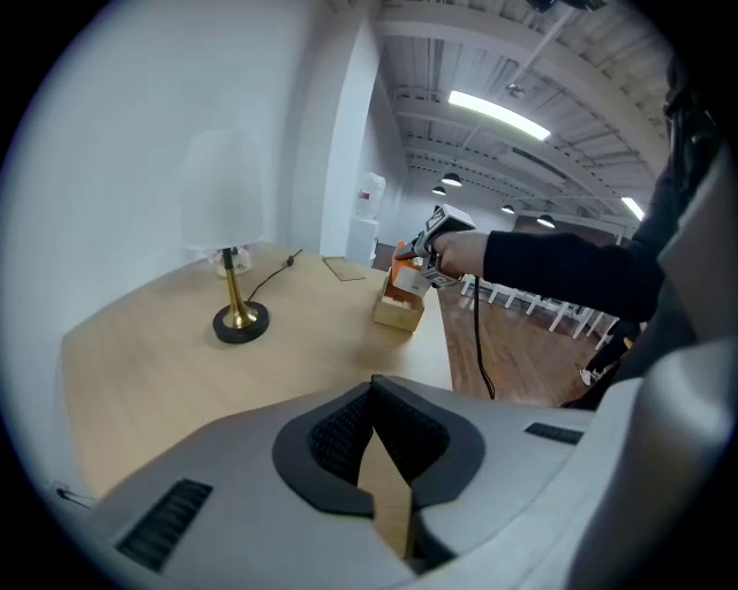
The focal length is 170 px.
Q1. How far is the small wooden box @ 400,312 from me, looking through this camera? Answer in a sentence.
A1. From where the picture was taken, the small wooden box @ 400,312 is about 42.4 cm away.

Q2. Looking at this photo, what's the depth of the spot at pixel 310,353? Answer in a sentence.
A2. The spot at pixel 310,353 is at a depth of 32.3 cm.

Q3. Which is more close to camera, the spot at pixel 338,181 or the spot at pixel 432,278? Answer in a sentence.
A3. Out of the spot at pixel 338,181 and the spot at pixel 432,278, closest to the camera is the spot at pixel 432,278.

